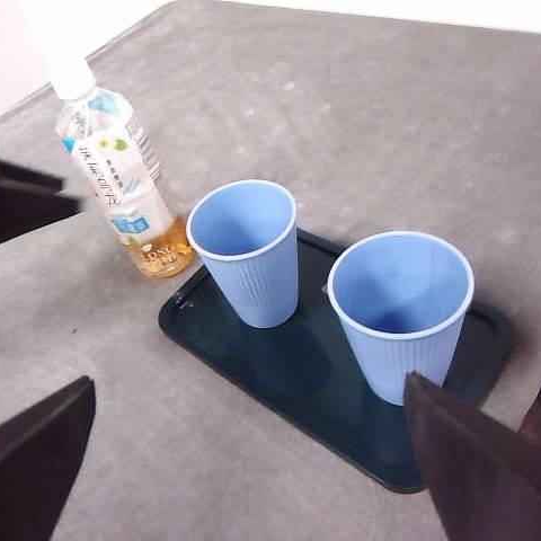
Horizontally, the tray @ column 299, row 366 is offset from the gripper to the right.
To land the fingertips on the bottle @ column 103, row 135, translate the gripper 11 cm to the left, 3 cm up and 29 cm forward.
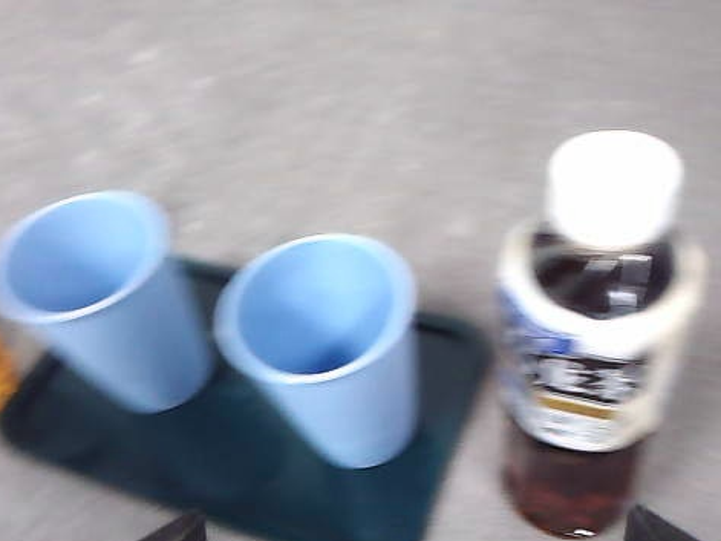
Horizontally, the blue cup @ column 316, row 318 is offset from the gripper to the left.
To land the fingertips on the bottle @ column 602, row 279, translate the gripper 5 cm to the right, 2 cm up and 9 cm forward.
